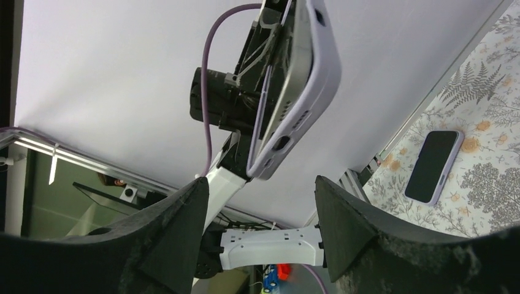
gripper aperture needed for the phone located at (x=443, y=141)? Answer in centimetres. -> 6.5
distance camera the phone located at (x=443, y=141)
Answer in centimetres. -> 50.5
